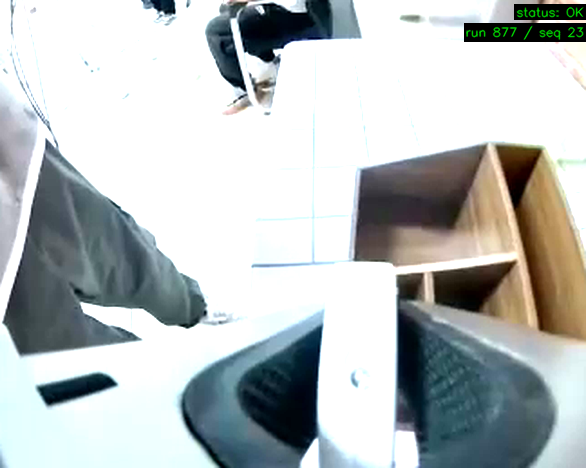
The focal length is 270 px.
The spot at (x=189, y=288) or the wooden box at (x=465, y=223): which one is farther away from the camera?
The spot at (x=189, y=288).
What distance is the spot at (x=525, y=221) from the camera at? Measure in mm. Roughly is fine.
Around 187 mm.
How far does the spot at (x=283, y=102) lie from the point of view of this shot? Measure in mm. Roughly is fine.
Around 386 mm.
